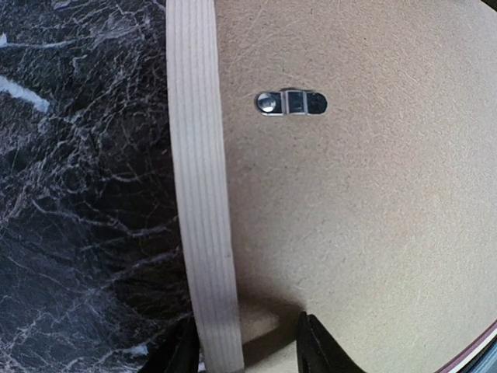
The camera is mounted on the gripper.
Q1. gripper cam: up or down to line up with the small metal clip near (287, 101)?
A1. Up.

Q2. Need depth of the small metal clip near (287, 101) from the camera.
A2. 8.8 centimeters.

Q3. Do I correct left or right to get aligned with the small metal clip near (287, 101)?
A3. Right.

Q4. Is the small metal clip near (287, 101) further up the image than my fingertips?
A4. Yes.

